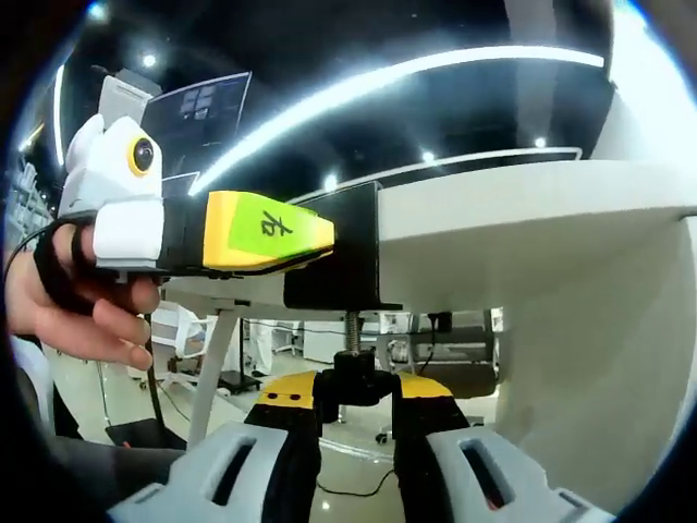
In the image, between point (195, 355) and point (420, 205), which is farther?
point (195, 355)

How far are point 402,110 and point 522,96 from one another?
1.58 meters

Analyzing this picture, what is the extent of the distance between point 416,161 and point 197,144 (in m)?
3.14

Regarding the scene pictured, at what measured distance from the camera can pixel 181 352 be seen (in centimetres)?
92.0

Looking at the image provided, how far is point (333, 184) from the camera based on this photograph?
3808 millimetres

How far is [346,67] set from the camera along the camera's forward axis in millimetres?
1774

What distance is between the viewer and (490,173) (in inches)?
2.89

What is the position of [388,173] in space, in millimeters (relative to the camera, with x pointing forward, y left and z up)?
(3298, -432, 1348)

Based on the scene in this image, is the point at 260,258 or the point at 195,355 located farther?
the point at 195,355

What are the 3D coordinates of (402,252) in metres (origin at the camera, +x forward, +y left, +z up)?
(0.101, -0.019, 0.005)

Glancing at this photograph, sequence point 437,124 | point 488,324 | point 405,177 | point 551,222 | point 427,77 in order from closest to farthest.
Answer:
point 551,222, point 488,324, point 427,77, point 437,124, point 405,177

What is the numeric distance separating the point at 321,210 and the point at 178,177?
3.053 ft

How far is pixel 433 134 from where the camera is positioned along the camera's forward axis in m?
2.65

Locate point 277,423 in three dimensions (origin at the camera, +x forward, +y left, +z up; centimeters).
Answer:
(6.0, 2.8, -5.4)

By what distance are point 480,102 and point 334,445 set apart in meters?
3.46

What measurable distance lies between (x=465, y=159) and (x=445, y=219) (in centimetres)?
334.7

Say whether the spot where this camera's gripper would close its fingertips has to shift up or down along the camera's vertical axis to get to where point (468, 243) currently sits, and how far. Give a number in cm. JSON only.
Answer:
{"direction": "up", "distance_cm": 6.3}

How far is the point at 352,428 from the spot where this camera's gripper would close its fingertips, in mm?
1364

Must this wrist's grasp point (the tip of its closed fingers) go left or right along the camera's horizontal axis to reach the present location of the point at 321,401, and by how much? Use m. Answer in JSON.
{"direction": "left", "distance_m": 0.029}

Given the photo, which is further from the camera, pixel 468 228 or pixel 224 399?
pixel 224 399

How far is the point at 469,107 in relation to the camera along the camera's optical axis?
2.11 meters

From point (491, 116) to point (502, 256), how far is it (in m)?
3.21

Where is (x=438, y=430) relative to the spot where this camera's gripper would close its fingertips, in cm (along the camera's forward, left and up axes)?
(-7.3, -1.3, 0.2)

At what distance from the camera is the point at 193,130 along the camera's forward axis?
0.62 meters

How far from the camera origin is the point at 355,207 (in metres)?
0.10

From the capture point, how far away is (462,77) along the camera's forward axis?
172.8cm

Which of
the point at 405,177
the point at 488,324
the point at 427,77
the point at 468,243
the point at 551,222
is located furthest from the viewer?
the point at 405,177
